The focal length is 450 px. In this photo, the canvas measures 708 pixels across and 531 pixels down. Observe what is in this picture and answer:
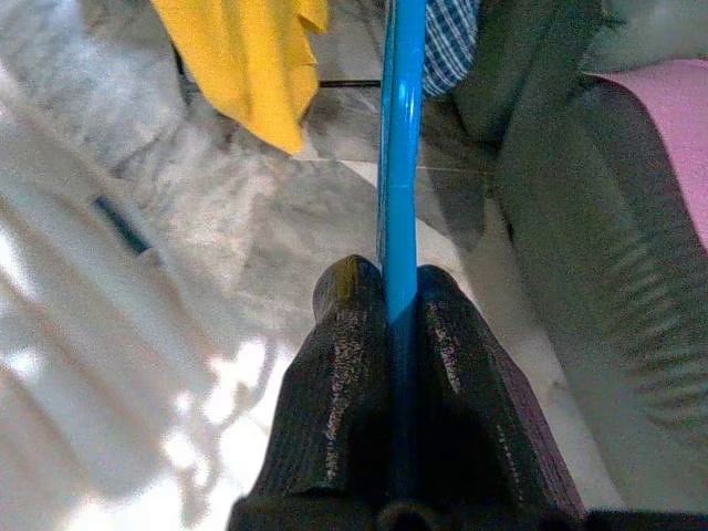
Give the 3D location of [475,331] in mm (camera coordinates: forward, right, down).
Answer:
(69, 19, 11)

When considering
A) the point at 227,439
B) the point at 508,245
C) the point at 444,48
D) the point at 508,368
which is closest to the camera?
the point at 508,368

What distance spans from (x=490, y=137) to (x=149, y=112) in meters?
0.73

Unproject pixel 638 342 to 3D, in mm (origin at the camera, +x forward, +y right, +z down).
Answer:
(506, 325, 93)

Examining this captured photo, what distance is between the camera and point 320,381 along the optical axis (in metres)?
0.06

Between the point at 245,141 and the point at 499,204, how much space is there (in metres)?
0.56

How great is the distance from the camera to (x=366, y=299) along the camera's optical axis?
0.251 ft

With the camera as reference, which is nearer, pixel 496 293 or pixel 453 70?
pixel 453 70

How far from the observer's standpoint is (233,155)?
94.6 cm

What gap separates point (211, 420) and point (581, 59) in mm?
732

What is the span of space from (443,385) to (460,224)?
34.05 inches

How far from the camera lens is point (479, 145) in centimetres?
100.4

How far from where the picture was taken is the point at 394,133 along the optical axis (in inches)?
3.14

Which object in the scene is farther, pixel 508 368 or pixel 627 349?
pixel 627 349

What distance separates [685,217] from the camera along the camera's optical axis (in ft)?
1.48

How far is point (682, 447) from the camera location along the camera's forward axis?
46.9 centimetres

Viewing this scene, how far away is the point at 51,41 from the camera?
3.493ft

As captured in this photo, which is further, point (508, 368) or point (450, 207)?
point (450, 207)

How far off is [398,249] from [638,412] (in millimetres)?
586

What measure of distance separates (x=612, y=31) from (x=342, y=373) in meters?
0.64

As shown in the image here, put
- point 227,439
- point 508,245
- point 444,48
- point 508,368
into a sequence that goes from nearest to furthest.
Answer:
point 508,368 < point 444,48 < point 227,439 < point 508,245

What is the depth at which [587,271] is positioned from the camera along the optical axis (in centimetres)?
58.0

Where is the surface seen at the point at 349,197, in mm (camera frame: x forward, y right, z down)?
(918, -8, -128)
